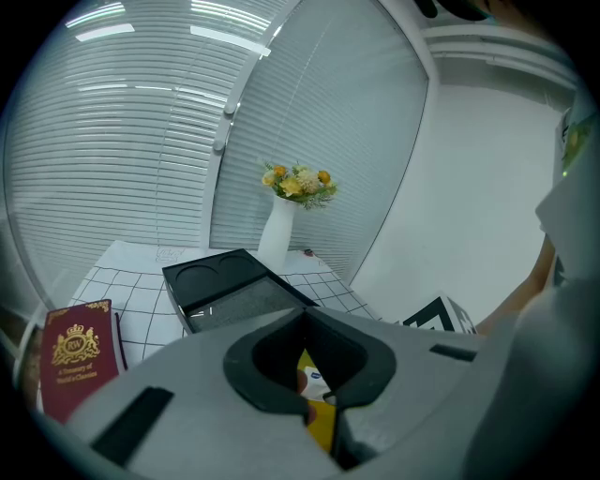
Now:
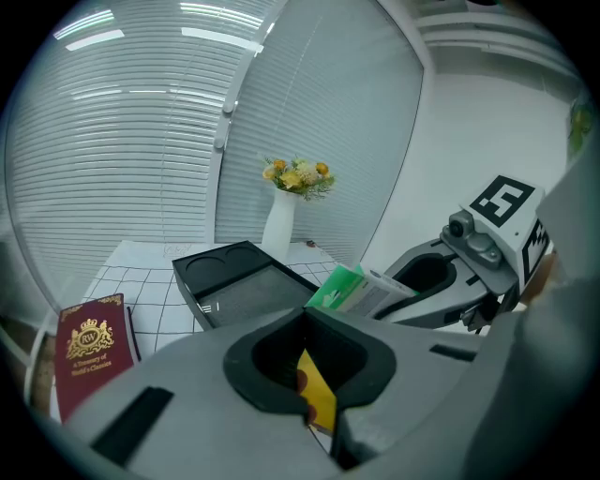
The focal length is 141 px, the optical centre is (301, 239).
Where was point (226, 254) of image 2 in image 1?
[219, 263]
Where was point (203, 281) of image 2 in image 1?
[194, 292]
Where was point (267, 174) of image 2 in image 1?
[267, 180]
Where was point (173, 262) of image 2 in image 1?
[163, 269]
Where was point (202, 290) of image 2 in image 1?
[191, 302]
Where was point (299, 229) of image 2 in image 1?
[297, 236]
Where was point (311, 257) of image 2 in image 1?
[309, 267]
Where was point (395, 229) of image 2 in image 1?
[394, 239]
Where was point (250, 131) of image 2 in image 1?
[252, 135]
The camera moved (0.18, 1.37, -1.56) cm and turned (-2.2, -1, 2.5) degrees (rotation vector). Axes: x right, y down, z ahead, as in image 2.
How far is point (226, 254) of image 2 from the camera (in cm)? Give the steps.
Same point in image 1: (219, 263)
Lens distortion: too large to triangulate
Depth by eye ≈ 31.0 cm
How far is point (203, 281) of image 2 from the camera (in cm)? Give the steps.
Same point in image 1: (194, 292)
Lens distortion: too large to triangulate
Depth by eye ≈ 21.9 cm
